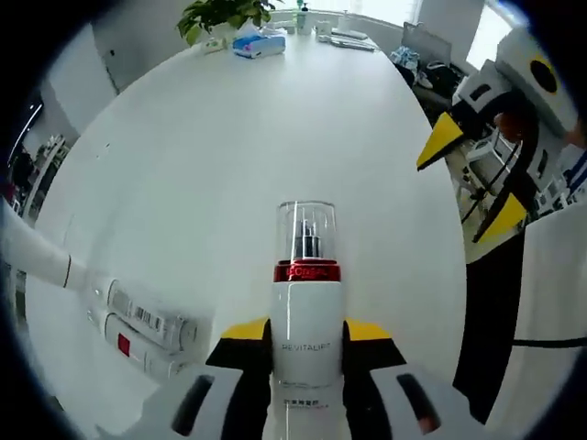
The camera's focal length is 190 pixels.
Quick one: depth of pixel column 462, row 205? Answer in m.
1.077 meters
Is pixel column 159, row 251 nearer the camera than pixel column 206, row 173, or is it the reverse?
pixel column 159, row 251
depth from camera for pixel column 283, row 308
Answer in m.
0.092 meters
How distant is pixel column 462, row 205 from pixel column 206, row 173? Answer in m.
1.592 meters
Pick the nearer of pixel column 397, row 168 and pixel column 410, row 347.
pixel column 410, row 347
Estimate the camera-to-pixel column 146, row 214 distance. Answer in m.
0.149 meters
